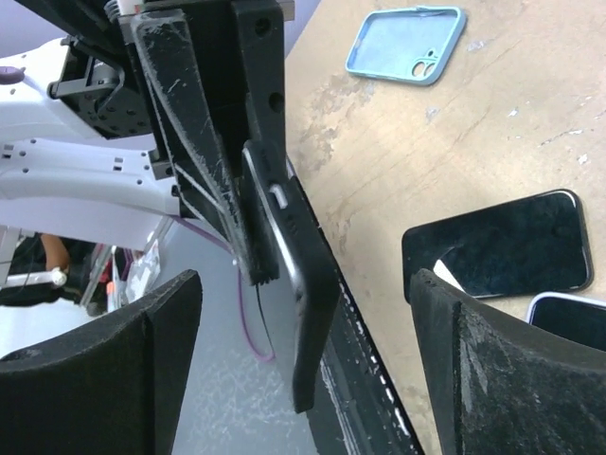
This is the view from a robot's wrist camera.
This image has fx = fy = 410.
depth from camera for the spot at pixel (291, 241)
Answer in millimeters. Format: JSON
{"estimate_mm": 125}
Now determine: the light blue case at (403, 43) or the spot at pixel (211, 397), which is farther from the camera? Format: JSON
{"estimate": "spot at pixel (211, 397)"}
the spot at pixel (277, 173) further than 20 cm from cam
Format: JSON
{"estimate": false}
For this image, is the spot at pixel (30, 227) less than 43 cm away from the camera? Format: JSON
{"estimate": false}
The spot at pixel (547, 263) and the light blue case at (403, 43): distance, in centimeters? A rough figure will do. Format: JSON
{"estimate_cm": 29}
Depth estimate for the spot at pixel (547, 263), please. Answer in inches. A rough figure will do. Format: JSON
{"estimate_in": 11}
